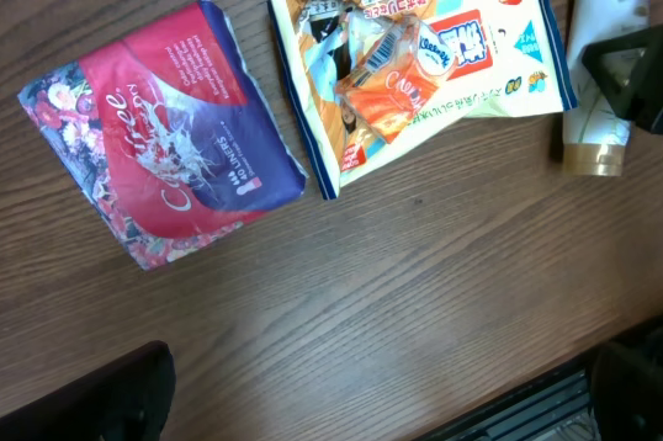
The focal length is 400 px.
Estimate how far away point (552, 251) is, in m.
0.41
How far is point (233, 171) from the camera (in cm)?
25.2
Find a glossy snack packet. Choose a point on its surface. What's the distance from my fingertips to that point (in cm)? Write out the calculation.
Where the fingertips would meet: pixel (372, 364), depth ≈ 9.5 cm
Glossy snack packet: pixel (150, 116), depth ≈ 23.3 cm
Ahead = object depth − fingertip depth = 23.3 − 9.5 = 13.8 cm
Right of the fingertips ≈ -13.1 cm
Down from the fingertips ≈ -9.6 cm
Total distance = √(ahead² + right² + down²) = √(13.8² + (-13.1)² + (-9.6)²) = 21.3 cm
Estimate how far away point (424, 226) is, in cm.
36.1
